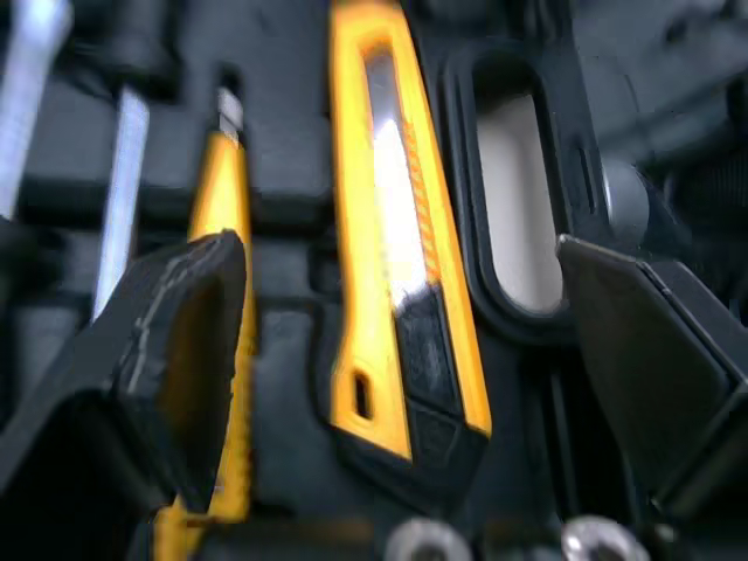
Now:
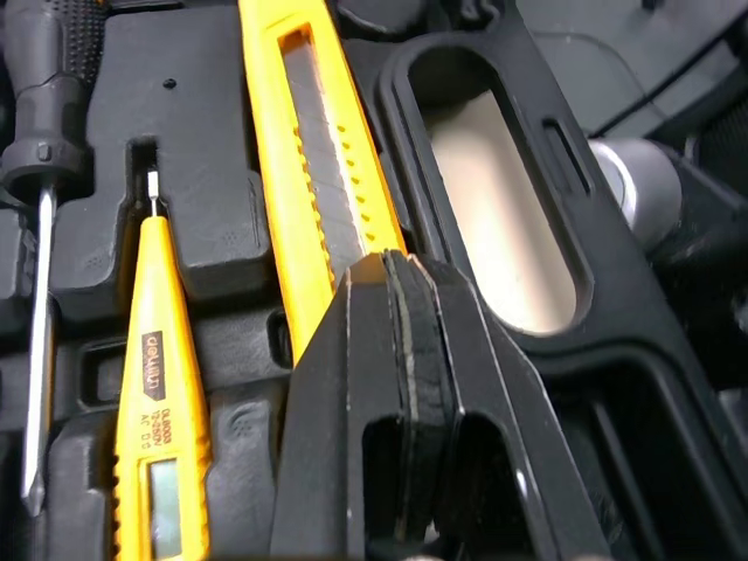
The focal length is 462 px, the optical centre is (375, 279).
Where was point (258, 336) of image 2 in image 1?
[302, 263]
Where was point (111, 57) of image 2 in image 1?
out of view
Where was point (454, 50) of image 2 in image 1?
[510, 57]
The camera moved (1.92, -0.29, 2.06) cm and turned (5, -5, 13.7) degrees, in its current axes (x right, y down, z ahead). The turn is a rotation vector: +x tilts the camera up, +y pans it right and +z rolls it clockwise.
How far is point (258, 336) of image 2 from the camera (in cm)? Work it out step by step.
Match in image 1: (302, 263)
Lens distortion: small
With the camera's turn undone = (302, 263) rotated by (-5, 5, -13.7) degrees = (345, 316)
Shift in x = 345 - 258 = 87 px
Pixels from centre = 345 - 375 = -30 px
Depth = (focal length × move right - pixels from centre × move ahead) / shift = (462 × 1.92 - (-30) × 2.06) / 87 = (887.04 - (-61.8)) / 87 = 948.84 / 87 = 10.9 cm
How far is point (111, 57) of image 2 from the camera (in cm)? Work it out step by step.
Match in image 1: out of view, so can't triangulate
Estimated depth ≈ 13.9 cm
